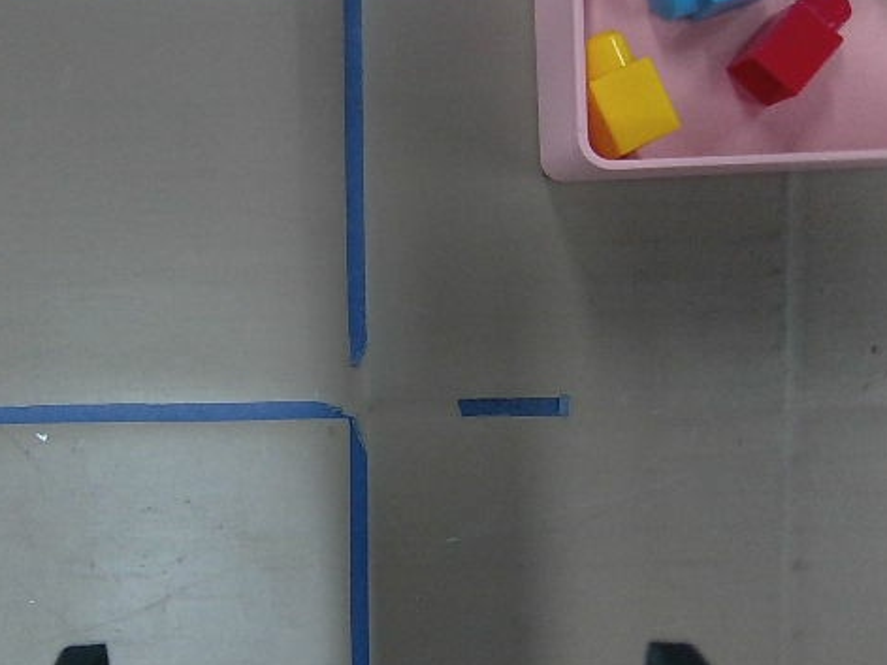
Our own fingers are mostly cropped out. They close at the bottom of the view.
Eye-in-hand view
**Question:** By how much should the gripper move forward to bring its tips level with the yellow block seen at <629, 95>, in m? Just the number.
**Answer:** 0.275

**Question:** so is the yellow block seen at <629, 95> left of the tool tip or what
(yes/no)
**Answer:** No

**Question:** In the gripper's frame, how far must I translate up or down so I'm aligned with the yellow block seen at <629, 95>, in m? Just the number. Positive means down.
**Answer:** -0.146

